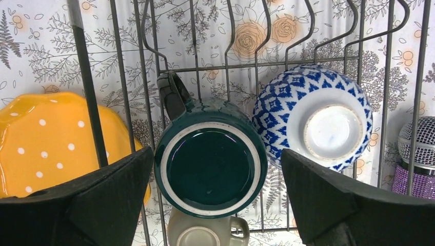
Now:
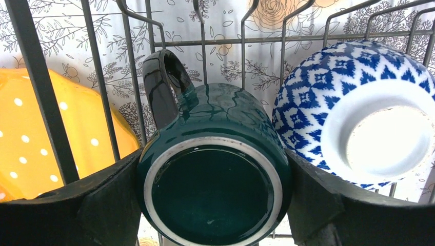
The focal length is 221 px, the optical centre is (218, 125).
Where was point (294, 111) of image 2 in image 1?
[266, 115]
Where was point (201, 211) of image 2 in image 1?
[202, 181]
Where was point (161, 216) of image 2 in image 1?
[173, 187]
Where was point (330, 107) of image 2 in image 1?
[290, 109]
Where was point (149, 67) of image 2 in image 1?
[162, 83]
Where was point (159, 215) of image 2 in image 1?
[171, 186]
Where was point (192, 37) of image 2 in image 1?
[187, 66]
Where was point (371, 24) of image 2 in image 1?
[318, 53]
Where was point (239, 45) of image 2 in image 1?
[224, 71]
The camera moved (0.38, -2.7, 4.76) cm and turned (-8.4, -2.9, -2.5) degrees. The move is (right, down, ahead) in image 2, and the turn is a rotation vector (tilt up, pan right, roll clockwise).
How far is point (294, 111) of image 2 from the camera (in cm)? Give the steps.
Same point in image 1: (266, 115)
Lens distortion: small
With the camera's turn undone = (266, 115) rotated by (8.4, 2.9, 2.5) degrees = (280, 84)
Shift in y = 84 - 111 = -27 px
Pixels from centre = 84 - 125 = -41 px
Depth = (focal length × move down - pixels from centre × move ahead) / shift = (221 × (-2.7) - (-41) × 4.76) / (-27) = (-596.7 - (-195.16)) / (-27) = -401.54 / (-27) = 14.9 cm
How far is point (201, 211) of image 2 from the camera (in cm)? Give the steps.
Same point in image 1: (202, 181)
Lens distortion: small
With the camera's turn undone = (202, 181) rotated by (8.4, 2.9, 2.5) degrees = (212, 147)
Shift in y = 147 - 211 = -64 px
Pixels from centre = 147 - 125 = 22 px
Depth = (focal length × move down - pixels from centre × move ahead) / shift = (221 × (-2.7) - 22 × 4.76) / (-64) = (-596.7 - 104.72) / (-64) = -701.42 / (-64) = 11.0 cm
